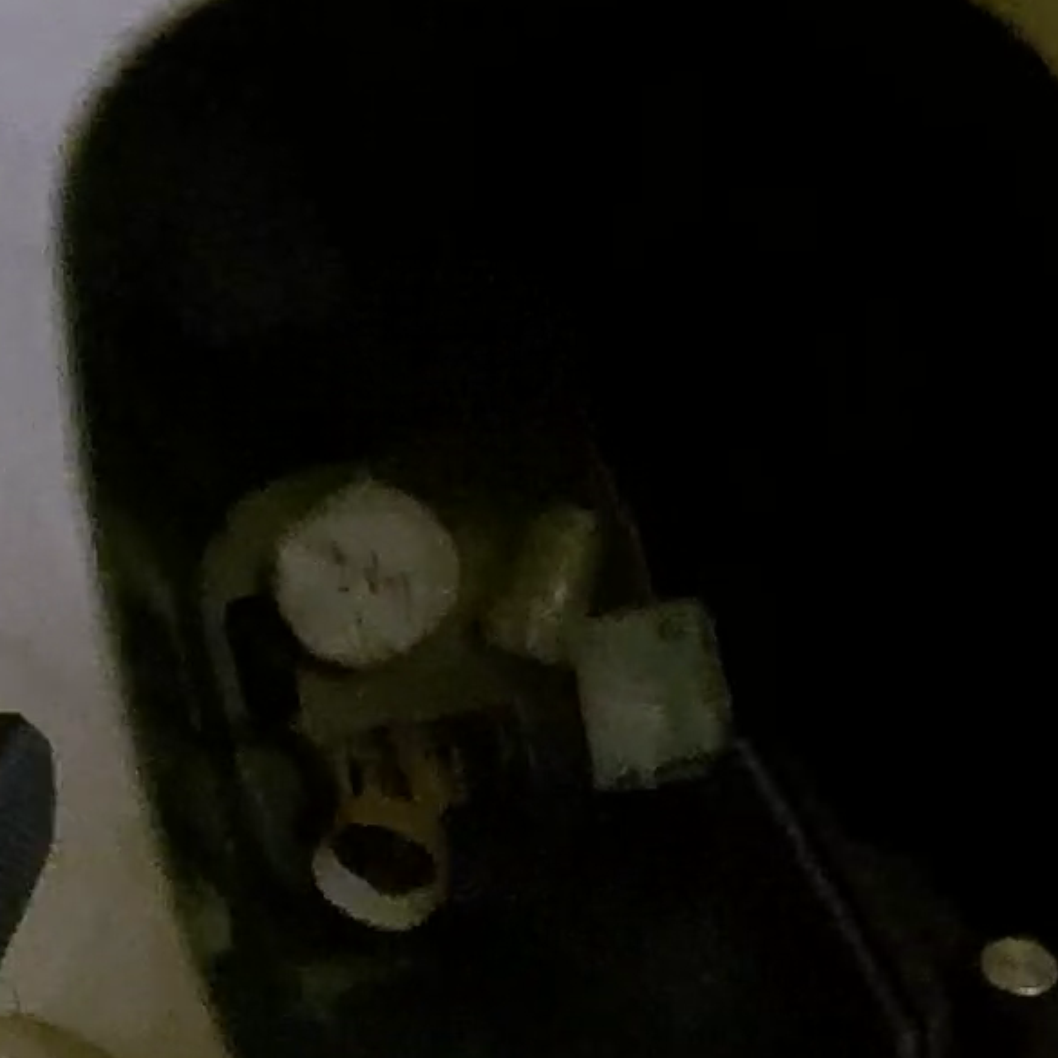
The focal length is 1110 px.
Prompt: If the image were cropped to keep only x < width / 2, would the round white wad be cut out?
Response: No

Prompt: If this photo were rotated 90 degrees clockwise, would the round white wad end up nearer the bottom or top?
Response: Top

